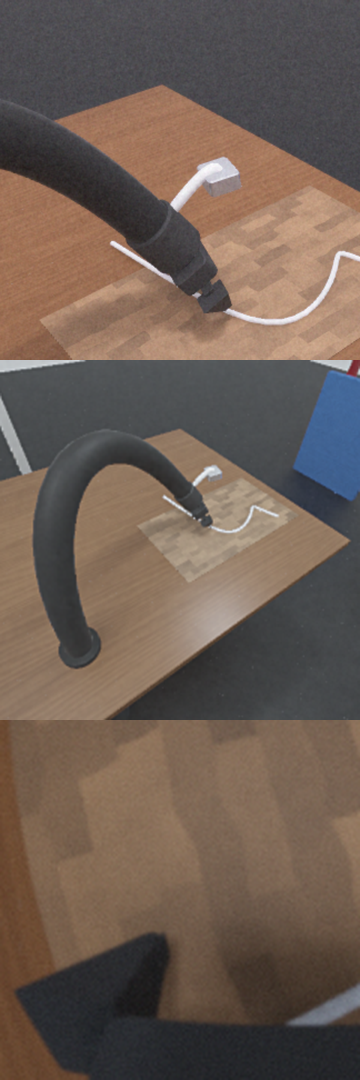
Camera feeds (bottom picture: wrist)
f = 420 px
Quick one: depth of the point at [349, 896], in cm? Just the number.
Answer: 14.2
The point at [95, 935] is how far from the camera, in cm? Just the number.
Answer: 16.5
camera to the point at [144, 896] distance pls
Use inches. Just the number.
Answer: 6.3
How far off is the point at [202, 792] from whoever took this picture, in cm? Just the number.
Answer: 15.4
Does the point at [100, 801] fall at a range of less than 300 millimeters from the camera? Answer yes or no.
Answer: Yes.
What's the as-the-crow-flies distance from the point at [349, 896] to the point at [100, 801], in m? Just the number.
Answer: 0.103
